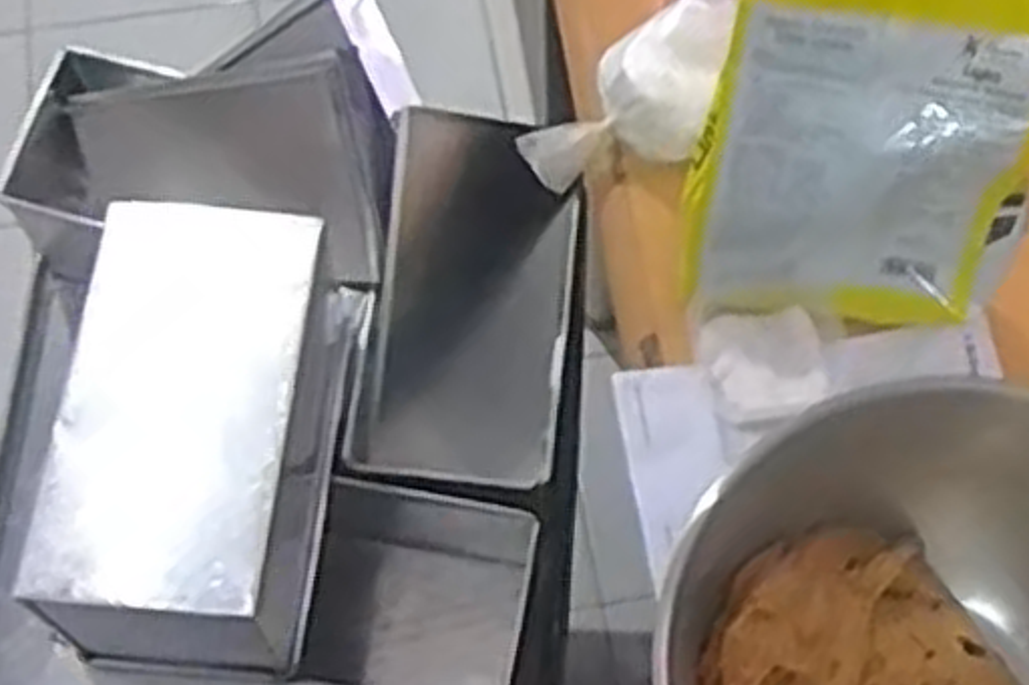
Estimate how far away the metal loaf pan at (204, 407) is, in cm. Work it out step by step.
Opposite edges: (225, 208), (153, 664)
True size ≈ 27.3 cm
Size in pixels = sqrt((225 - 153)^2 + (664 - 208)^2) = 462 px
Focal length ≈ 1290 px
Distance from the camera = focal length * true size / size in pixels = 1290 * 27.3 / 462 = 76.2 cm
